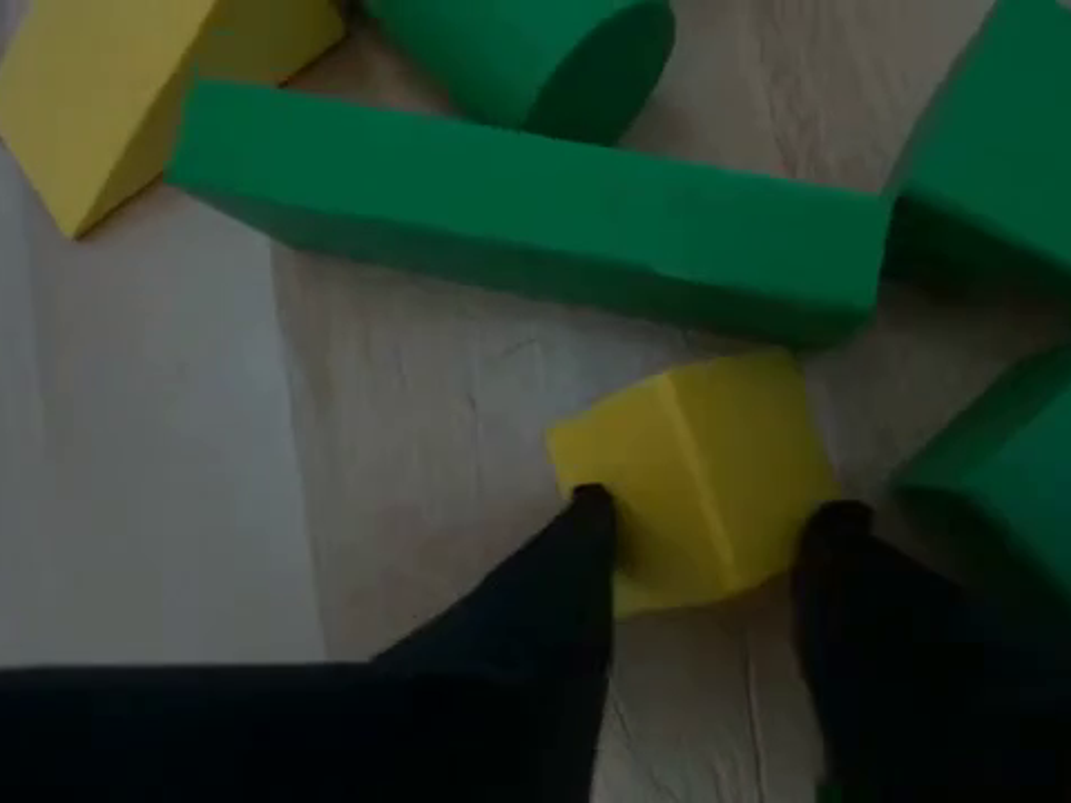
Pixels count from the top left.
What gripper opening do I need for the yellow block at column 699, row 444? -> 3.1 cm
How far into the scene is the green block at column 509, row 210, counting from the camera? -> 8.5 cm
